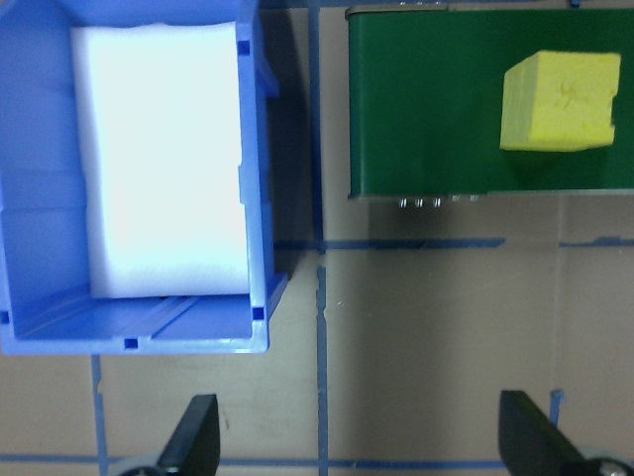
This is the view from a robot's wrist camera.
**Which of the two, the spot at (x=129, y=427) or the spot at (x=441, y=147), is further from the camera? Answer in a sentence.**
The spot at (x=129, y=427) is deeper.

**Which of the two, the spot at (x=468, y=141) or the spot at (x=613, y=242), is further from the camera? Answer in a sentence.**
The spot at (x=613, y=242) is deeper.

**Which of the two, the spot at (x=440, y=185) or the spot at (x=155, y=252), is further from the camera? Answer in a sentence.**
The spot at (x=155, y=252) is deeper.

**From this vantage point, how far off is the spot at (x=199, y=46)? (in inches) Tell me briefly.**
16.4 inches, roughly.

**dist the spot at (x=441, y=147) to the spot at (x=199, y=46)? (in inches) Tell me briefly.**
Around 9.3 inches.

